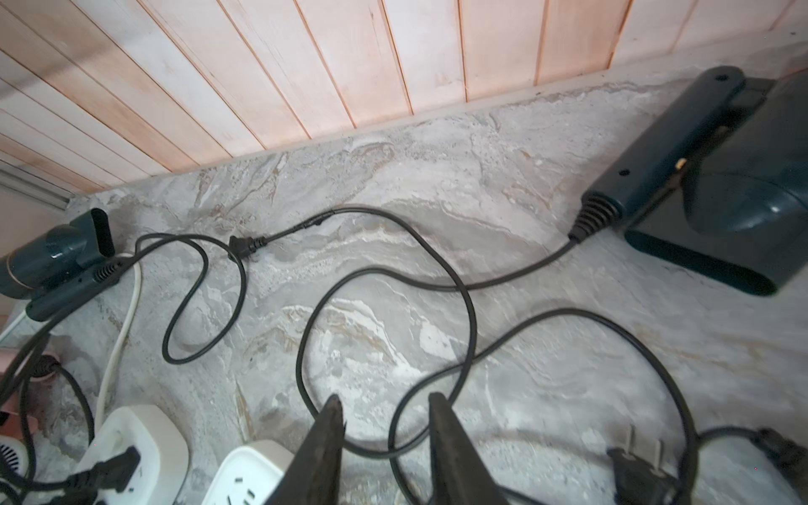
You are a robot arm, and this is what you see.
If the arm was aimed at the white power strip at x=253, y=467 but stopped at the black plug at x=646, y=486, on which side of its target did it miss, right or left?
right
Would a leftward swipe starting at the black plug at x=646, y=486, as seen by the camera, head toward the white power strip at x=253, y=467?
yes
